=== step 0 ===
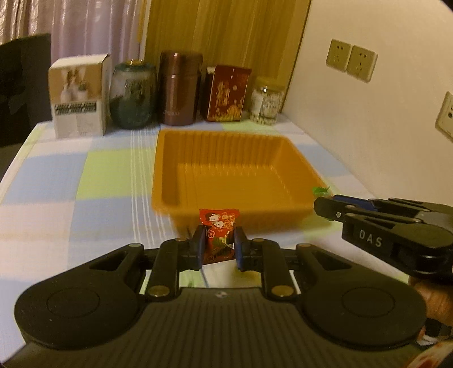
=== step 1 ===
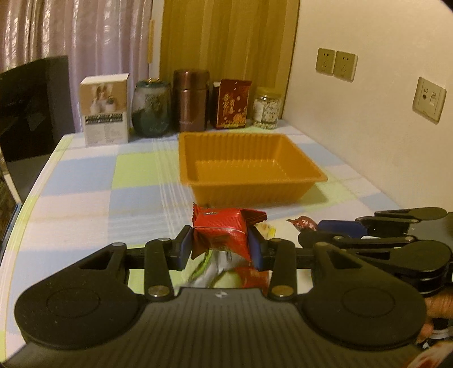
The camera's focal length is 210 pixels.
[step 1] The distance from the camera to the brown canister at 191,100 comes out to 583 mm.
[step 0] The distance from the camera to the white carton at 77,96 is 357 mm.
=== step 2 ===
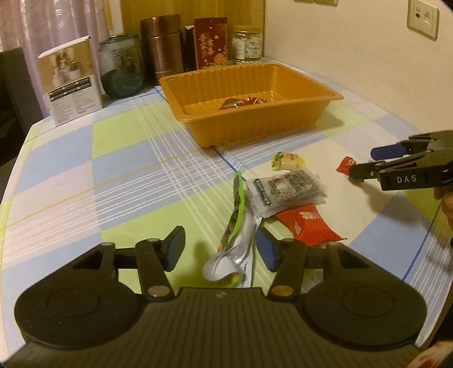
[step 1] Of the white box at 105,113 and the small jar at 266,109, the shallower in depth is the white box.
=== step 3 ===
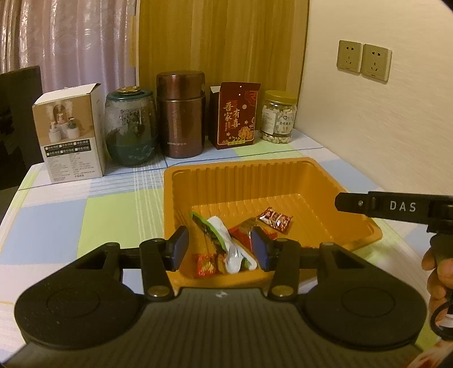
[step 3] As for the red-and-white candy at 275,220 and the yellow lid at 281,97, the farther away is the yellow lid.
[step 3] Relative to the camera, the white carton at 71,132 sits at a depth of 323 mm.
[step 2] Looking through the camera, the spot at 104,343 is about 34 mm away.
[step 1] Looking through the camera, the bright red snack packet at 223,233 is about 138 mm away.
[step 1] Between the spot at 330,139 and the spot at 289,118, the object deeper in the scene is the spot at 289,118.
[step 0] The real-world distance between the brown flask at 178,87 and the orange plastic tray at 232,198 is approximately 306 mm.
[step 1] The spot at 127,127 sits 522 mm from the camera.
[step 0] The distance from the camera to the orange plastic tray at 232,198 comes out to 361 mm.
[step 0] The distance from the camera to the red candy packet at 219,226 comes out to 148 mm.
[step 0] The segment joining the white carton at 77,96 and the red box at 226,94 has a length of 375 mm.
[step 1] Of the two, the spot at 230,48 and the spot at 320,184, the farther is the spot at 230,48.
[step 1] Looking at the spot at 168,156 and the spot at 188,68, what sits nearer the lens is the spot at 168,156.
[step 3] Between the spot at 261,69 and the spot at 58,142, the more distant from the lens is the spot at 261,69.
